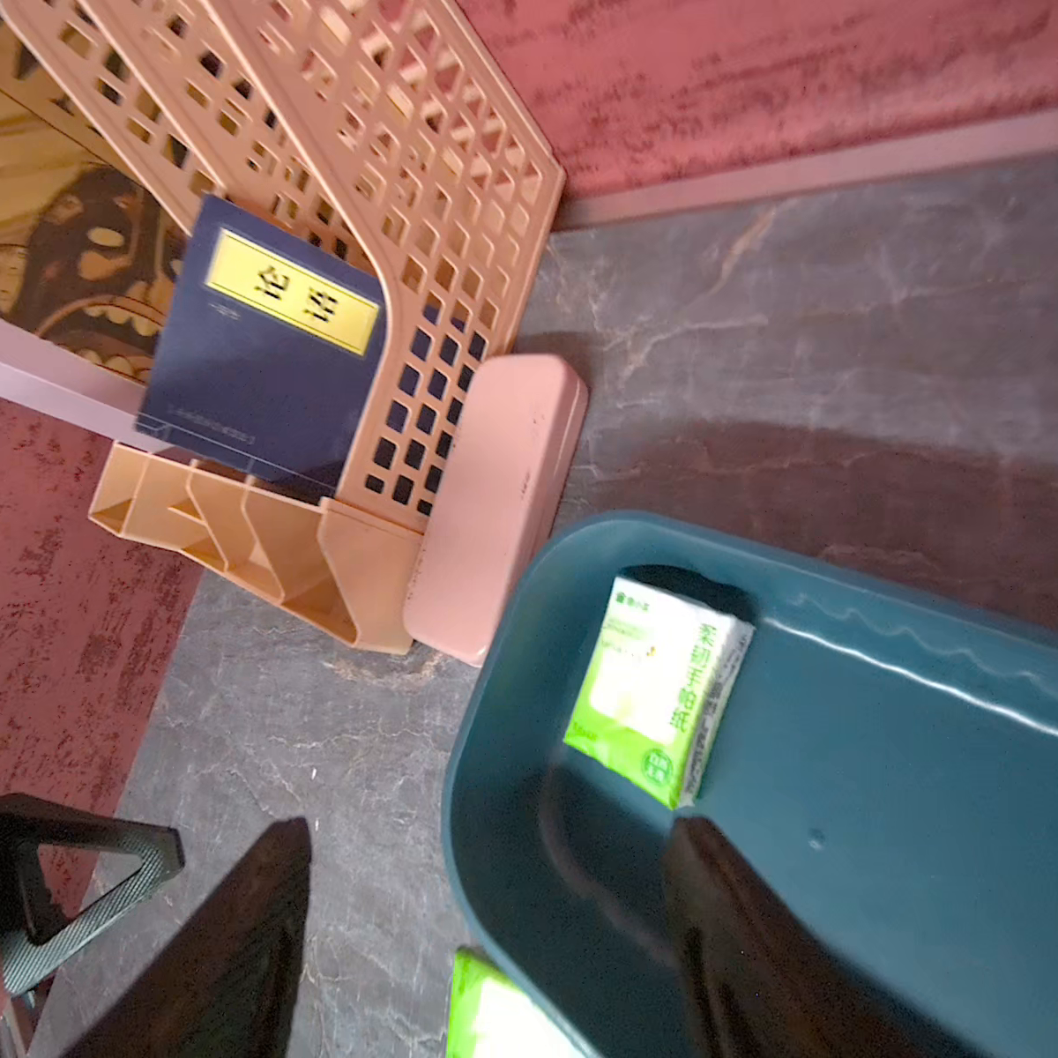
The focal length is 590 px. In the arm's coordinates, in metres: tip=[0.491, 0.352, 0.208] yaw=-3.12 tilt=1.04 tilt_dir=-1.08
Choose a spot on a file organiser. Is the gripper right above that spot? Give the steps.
File organiser: pixel (378, 138)
Going straight down, the gripper lands at: (771, 827)
Gap right in the image ≈ -0.104 m
Gap up in the image ≈ 0.297 m
Image right, in the arm's axes = (cos(yaw), sin(yaw)) = (cos(-3.12), sin(-3.12)) = (-1.000, -0.022)
Image up, in the arm's axes = (-sin(yaw), cos(yaw)) = (0.022, -1.000)
Move = gap right · image right + gap up · image up = -0.104 · (-1.000, -0.022) + 0.297 · (0.022, -1.000) = (0.111, -0.295) m
Goal = tip + move = (0.491, 0.352) + (0.111, -0.295) = (0.602, 0.057) m
Length of the move = √(0.111² + (-0.295)²) = 0.315 m
Lined up (within 0.02 m)? 0.315 ≥ 0.02, so no
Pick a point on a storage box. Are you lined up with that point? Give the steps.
Storage box: pixel (1017, 824)
Going straight down, the gripper lands at: (771, 827)
Gap right in the image ≈ 0.072 m
Gap up in the image ≈ 0.002 m
Image right, in the arm's axes = (cos(yaw), sin(yaw)) = (cos(-3.12), sin(-3.12)) = (-1.000, -0.022)
Image up, in the arm's axes = (-sin(yaw), cos(yaw)) = (0.022, -1.000)
Move = gap right · image right + gap up · image up = 0.072 · (-1.000, -0.022) + 0.002 · (0.022, -1.000) = (-0.072, -0.004) m
Goal = tip + move = (0.491, 0.352) + (-0.072, -0.004) = (0.419, 0.348) m
Length of the move = √((-0.072)² + (-0.004)²) = 0.072 m
Lined up (within 0.02 m)? 0.072 ≥ 0.02, so no
